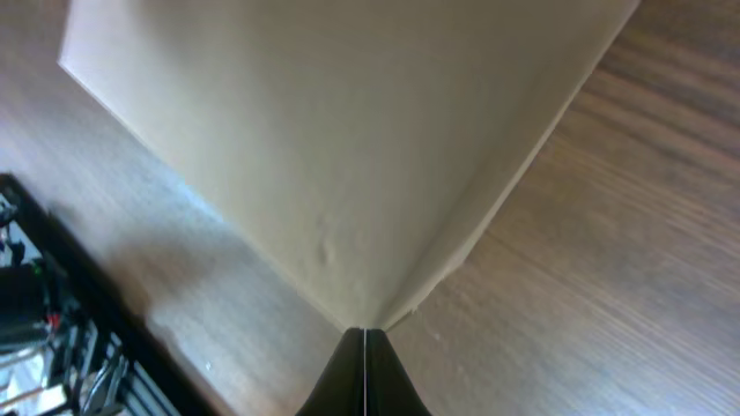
Question: Camera-to-point at <347, 400> range? Give it in inches.
Answer: 2.4 inches

Question: Okay, how far behind the point at <705, 68> does the point at <28, 243> sit? Give it in inches.
Answer: 9.8 inches

Question: Judging from the image, how far is the point at <476, 274> from the point at <705, 68>? Give it in inches.
Answer: 4.9 inches

Question: Along the viewing direction, how far away is the point at <570, 79>? Give it in inches.
Answer: 6.4 inches

Question: is the point at <110, 160> further away than 30 inches from cam
Answer: no

Question: How much distance separates the camera from the point at <552, 351>? Give it in inches.
Answer: 7.0 inches

Question: Tell me how far into the scene the point at <476, 274> sits, measured from the camera. Give it in inches.
Answer: 7.5 inches

